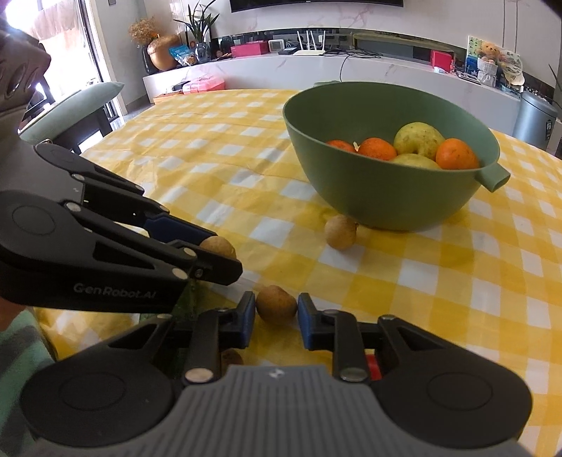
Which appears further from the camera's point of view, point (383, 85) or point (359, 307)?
point (383, 85)

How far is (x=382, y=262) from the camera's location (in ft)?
0.60

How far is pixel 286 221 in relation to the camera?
0.725ft

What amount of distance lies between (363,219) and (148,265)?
155 mm

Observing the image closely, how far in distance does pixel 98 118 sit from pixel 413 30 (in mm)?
1755

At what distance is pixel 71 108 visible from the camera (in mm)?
538

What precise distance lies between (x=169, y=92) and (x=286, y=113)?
7.178 ft

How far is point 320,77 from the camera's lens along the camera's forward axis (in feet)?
4.63

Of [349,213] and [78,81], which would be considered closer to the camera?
[349,213]

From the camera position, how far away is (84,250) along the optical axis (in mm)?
69

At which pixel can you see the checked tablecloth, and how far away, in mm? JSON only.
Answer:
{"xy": [457, 288], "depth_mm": 156}

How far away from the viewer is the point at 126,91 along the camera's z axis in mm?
1987

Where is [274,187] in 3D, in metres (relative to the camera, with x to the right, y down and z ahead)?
(-0.002, -0.048, 0.254)

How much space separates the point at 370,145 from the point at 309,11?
176.9cm

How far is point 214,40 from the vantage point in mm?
1690

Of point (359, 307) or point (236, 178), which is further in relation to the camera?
point (236, 178)

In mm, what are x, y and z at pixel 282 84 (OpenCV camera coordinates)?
(33, -1017, 1546)

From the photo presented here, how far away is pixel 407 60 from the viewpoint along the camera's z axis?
4.170 ft
